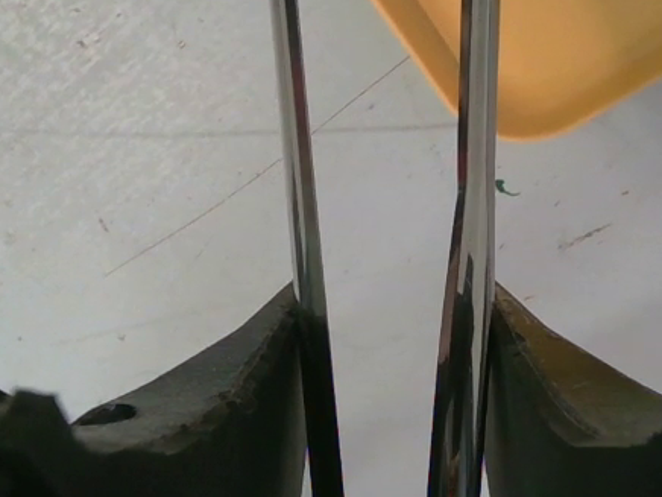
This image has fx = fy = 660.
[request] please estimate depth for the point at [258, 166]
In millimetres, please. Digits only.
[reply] 253
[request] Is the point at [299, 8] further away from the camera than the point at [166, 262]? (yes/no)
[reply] no
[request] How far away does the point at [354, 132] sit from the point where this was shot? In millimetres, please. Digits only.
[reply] 243
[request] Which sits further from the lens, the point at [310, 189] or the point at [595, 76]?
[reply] point at [310, 189]
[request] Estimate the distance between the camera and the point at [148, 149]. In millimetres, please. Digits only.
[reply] 249
